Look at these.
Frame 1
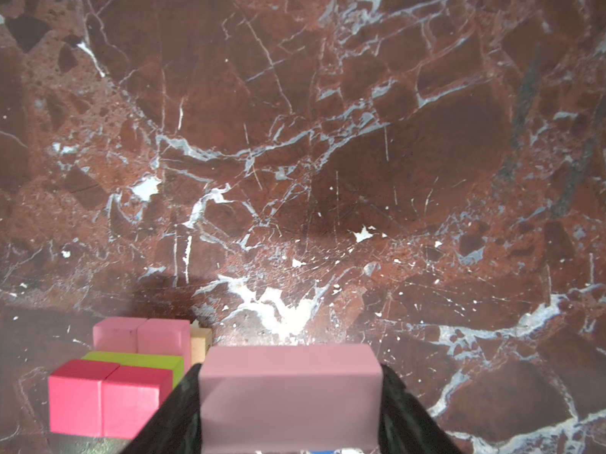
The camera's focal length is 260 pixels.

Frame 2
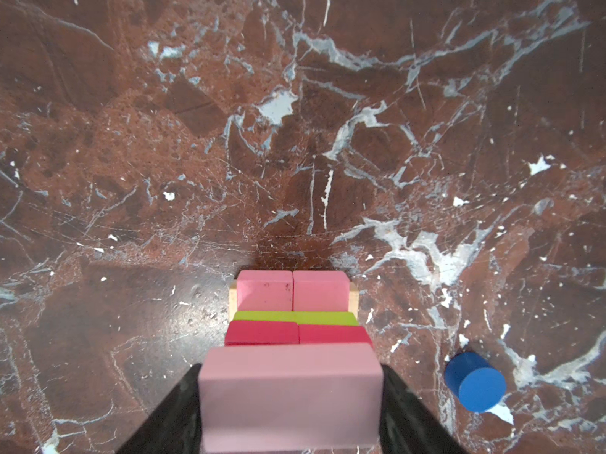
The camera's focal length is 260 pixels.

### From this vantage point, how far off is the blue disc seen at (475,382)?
16.6cm

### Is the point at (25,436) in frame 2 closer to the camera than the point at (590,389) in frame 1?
Yes

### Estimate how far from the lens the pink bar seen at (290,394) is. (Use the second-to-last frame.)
8.3cm

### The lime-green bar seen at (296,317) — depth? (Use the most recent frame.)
12.2cm

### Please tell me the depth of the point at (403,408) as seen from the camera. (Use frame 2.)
7.3cm

